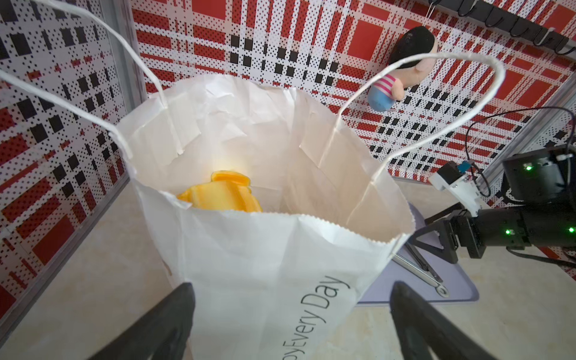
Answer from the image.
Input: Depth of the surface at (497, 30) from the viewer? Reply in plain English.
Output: About 48.9 centimetres from the camera.
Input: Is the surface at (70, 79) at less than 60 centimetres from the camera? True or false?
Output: True.
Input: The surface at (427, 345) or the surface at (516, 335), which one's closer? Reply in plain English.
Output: The surface at (427, 345) is the nearer one.
